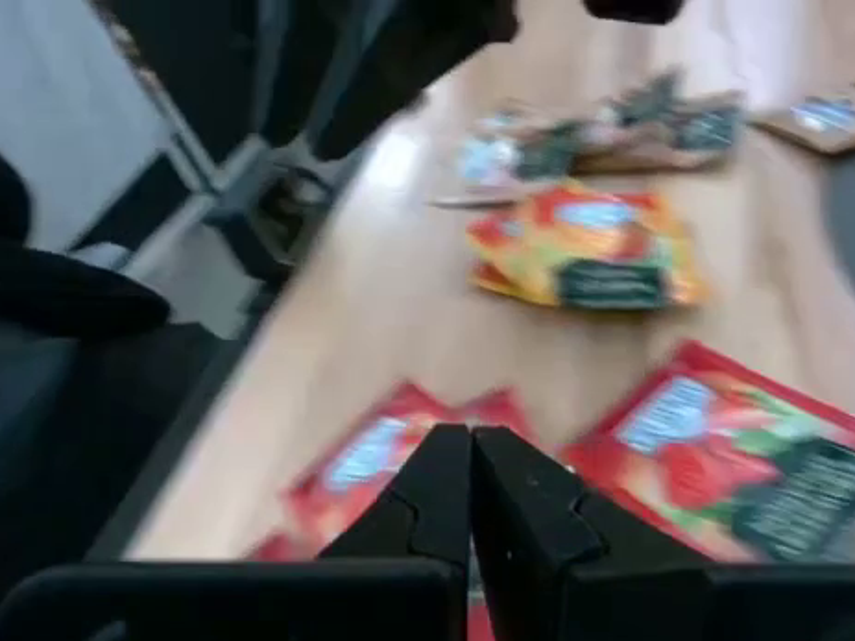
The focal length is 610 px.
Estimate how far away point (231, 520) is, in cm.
22.5
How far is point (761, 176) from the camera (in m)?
0.269
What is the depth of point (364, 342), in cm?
27.5
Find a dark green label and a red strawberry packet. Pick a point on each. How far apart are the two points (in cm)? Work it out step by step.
Dark green label: at (601, 285), depth ≈ 23.4 cm
Red strawberry packet: at (765, 477), depth ≈ 16.8 cm
Gap in the image plane ≈ 6.4 cm
Depth gap = 23.4 − 16.8 = 6.6 cm
Total distance = √(gap in the image plane² + depth gap²) = √(6.4² + 6.6²) = 9.2 cm
